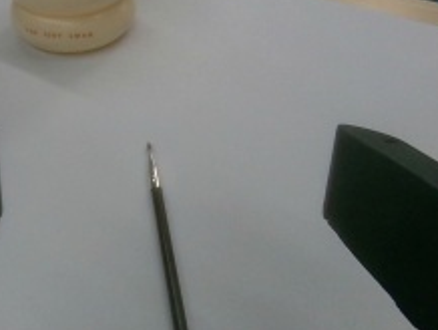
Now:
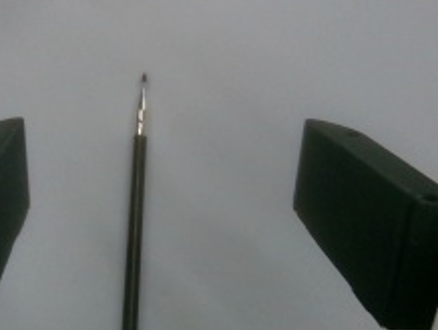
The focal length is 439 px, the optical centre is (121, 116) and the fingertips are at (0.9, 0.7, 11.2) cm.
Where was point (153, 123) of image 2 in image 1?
[164, 178]
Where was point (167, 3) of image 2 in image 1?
[156, 92]
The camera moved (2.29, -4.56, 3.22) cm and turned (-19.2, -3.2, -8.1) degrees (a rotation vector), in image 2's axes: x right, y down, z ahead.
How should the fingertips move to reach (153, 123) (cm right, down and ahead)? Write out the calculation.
Same point in image 1: (164, 178)
Lens distortion: small
Corrected for the turn = (164, 178) rotated by (19.2, 3.2, 8.1) degrees = (191, 37)
Disparity in y = 37 - 123 = -86 px
Pixels from centre = 37 - 116 = -79 px
Depth = (focal length · move down - pixels from centre · move ahead) / disparity = (439 · (-4.56) - (-79) · 3.22) / (-86) = (-2001.84 - (-254.38)) / (-86) = -1747.46 / (-86) = 20.3 cm
Right of the camera = (x - centre x) · depth / focal length = (153 - 121) · 20.3 / 439 = 1.5 cm
Down from the camera = (y - centre y) · depth / focal length = (123 - 116) · 20.3 / 439 = 0.3 cm
Offset = (right, down, depth) - fingertips = (1.5, 0.3, 20.3) - (0.9, 0.7, 11.2) = (0.6, -0.4, 9.1) cm
Is that point where the fingertips would close? no
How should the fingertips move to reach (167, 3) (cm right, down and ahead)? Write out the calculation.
Same point in image 1: (156, 92)
Lens distortion: small
Corrected for the turn = (156, 92) rotated by (19.2, 3.2, 8.1) degrees = (199, -57)
Disparity in y = -57 - 3 = -60 px
Pixels from centre = -57 - 116 = -173 px
Depth = (focal length · move down - pixels from centre · move ahead) / disparity = (439 · (-4.56) - (-173) · 3.22) / (-60) = (-2001.84 - (-557.06)) / (-60) = -1444.78 / (-60) = 24.1 cm
Right of the camera = (x - centre x) · depth / focal length = (167 - 121) · 24.1 / 439 = 2.5 cm
Down from the camera = (y - centre y) · depth / focal length = (3 - 116) · 24.1 / 439 = -6.2 cm
Offset = (right, down, depth) - fingertips = (2.5, -6.2, 24.1) - (0.9, 0.7, 11.2) = (1.6, -6.9, 12.9) cm
Is that point where the fingertips would close? no
